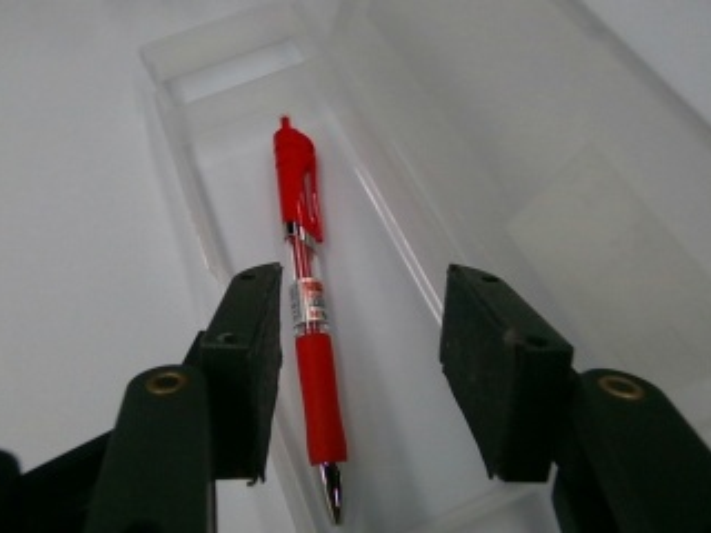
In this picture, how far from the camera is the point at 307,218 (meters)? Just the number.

0.172

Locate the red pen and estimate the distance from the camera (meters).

307,323, 0.153 m

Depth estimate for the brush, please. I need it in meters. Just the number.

not in the image

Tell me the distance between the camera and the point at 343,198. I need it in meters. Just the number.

0.187

